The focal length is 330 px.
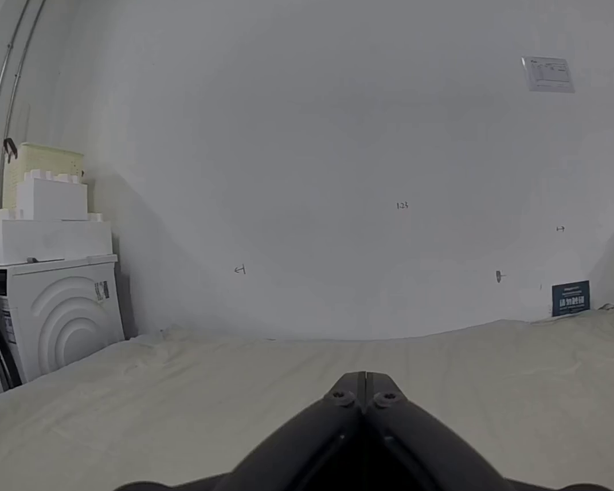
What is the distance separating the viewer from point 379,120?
3.652 feet

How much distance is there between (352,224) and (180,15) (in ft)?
4.551

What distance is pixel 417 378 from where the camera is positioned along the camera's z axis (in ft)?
2.316

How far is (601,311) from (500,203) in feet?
1.883

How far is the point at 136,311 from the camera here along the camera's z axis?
1.448 meters

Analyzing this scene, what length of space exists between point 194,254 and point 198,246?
4.0cm

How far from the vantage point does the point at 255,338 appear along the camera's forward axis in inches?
46.87

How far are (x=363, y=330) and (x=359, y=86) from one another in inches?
36.23

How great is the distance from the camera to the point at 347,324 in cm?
117.0

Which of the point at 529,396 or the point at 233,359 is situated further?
the point at 233,359

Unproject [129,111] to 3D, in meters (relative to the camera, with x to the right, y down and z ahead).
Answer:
(-0.926, -0.654, 1.421)

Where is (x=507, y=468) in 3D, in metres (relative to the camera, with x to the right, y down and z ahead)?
(0.273, 0.335, 0.338)

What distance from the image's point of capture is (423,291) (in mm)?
1096

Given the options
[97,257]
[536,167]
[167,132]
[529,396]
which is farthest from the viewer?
[167,132]

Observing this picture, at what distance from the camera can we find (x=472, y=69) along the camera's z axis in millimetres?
1011

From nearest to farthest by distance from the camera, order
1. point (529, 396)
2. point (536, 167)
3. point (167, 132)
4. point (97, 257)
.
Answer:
point (529, 396)
point (536, 167)
point (97, 257)
point (167, 132)

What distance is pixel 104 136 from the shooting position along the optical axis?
4.835 ft

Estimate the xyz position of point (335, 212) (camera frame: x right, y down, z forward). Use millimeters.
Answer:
(101, -121, 1170)

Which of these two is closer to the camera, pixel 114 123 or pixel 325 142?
pixel 325 142

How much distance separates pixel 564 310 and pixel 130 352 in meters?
1.603

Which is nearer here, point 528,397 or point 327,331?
point 528,397

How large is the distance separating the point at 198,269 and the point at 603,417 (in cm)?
139.3

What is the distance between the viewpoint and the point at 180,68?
1.327 m
